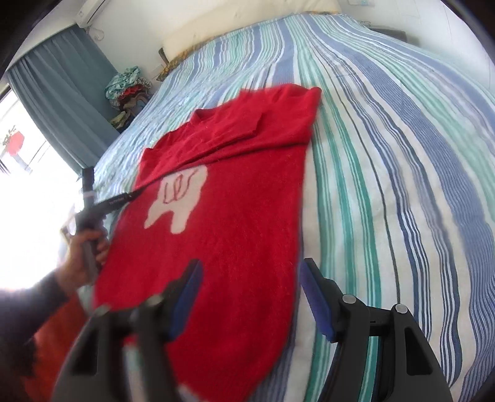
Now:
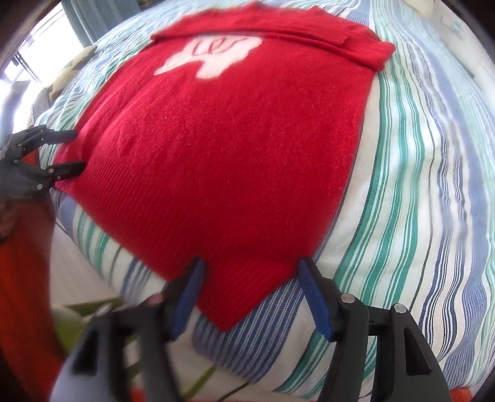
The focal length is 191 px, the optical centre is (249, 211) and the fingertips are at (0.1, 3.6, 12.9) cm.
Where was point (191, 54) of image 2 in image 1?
[163, 201]
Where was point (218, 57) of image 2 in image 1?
[182, 204]
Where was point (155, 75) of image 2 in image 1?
[145, 230]
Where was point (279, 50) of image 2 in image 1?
[220, 176]
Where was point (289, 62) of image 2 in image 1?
[228, 190]
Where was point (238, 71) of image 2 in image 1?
[198, 218]
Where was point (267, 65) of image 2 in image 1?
[214, 203]
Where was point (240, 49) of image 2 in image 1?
[194, 187]
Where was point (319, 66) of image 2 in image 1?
[251, 179]
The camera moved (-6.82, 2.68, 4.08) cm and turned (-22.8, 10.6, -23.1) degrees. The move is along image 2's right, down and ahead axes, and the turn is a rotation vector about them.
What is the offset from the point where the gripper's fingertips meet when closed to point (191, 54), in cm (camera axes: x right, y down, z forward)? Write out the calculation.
In image 1: (163, 201)
Lens distortion: too large to triangulate
Depth: about 16.6 cm
Right of the camera: about -7.2 cm
Down from the camera: about -19.4 cm
Offset = (right, down, depth) - fingertips = (-7.2, -19.4, 16.6) - (0.1, 3.6, 12.9) = (-7.3, -23.0, 3.7) cm
Between the fingers? no
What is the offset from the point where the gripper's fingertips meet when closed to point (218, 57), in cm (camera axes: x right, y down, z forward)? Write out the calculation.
In image 1: (182, 204)
Lens distortion: noticeable, but triangulation still works here
With the camera's turn undone = (182, 204) rotated by (22.8, -10.6, 23.1) degrees = (155, 78)
Parallax in x = 155 - 218 = -63 px
Pixels from centre = 155 - 249 = -94 px
Depth = (focal length * move right - pixels from centre * move ahead) / parallax = (191 * (-6.82) - (-94) * 4.08) / (-63) = (-1302.62 - (-383.52)) / (-63) = -919.1 / (-63) = 14.6 cm
Right of the camera: about -3.1 cm
Down from the camera: about -15.7 cm
Offset = (right, down, depth) - fingertips = (-3.1, -15.7, 14.6) - (0.1, 3.6, 12.9) = (-3.2, -19.3, 1.7) cm
Between the fingers? no
